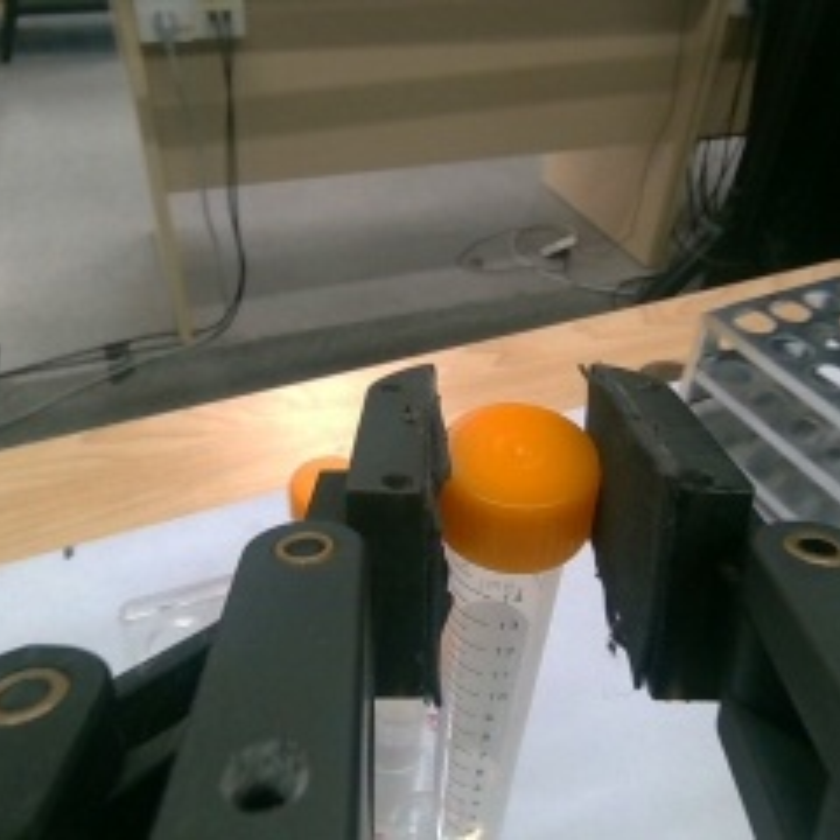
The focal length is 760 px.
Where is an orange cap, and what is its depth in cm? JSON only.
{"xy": [519, 498], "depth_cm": 8.8}
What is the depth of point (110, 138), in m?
2.526
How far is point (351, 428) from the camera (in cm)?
42.5
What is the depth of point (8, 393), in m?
1.476
